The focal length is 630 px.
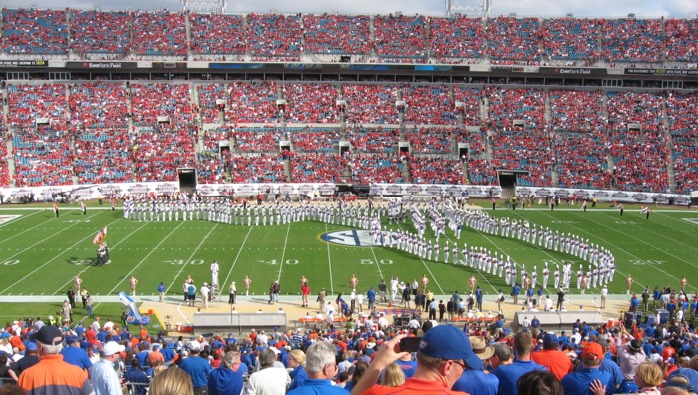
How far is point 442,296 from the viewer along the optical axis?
65.3ft

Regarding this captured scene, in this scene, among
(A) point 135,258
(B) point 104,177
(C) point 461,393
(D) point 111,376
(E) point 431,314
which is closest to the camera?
(C) point 461,393

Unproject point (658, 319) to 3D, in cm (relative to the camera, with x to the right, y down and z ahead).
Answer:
(846, 334, 1733)

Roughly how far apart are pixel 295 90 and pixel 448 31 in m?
14.8

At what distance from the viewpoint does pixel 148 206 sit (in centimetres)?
3334

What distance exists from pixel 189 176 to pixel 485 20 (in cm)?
2989

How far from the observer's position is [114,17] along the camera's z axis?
51.9m

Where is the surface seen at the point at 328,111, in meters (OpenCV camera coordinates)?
(-1.55, -6.55, 48.16)

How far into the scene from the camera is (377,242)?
27.2m

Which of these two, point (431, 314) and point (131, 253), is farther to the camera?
point (131, 253)

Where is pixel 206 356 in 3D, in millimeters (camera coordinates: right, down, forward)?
(-1849, 2070, 8250)

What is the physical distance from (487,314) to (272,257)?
30.7ft

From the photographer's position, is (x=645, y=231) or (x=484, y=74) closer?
(x=645, y=231)

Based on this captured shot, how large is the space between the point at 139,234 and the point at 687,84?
145 ft

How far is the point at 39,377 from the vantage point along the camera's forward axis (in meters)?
4.59

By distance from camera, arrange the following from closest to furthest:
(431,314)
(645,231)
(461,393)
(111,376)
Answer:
(461,393) → (111,376) → (431,314) → (645,231)

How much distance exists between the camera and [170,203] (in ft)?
106

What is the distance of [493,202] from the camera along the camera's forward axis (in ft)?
118

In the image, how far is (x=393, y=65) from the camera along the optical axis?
164ft

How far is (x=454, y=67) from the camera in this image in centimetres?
5003

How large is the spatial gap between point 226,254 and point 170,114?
80.2ft

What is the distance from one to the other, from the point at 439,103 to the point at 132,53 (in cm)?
2424

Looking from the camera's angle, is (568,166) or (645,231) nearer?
(645,231)
